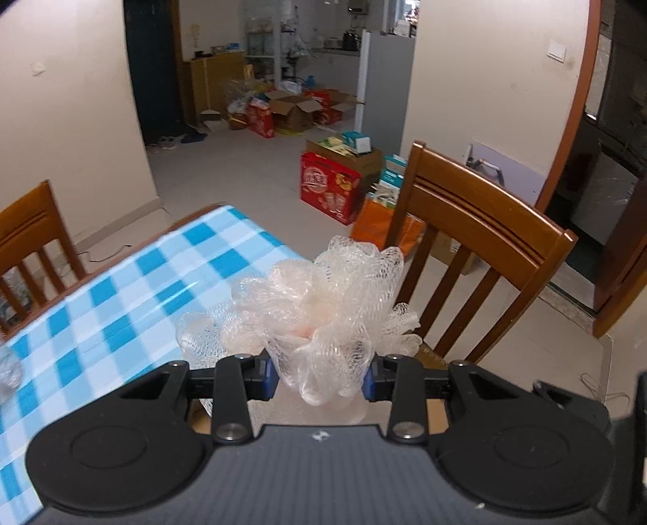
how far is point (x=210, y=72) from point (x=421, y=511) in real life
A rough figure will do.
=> around 367 cm
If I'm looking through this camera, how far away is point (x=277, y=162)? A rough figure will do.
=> around 234 cm
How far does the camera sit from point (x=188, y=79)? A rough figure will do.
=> around 273 cm
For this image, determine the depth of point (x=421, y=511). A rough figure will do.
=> around 4 cm
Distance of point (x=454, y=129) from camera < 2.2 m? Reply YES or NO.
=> YES
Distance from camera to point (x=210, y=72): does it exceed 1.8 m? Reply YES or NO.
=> YES
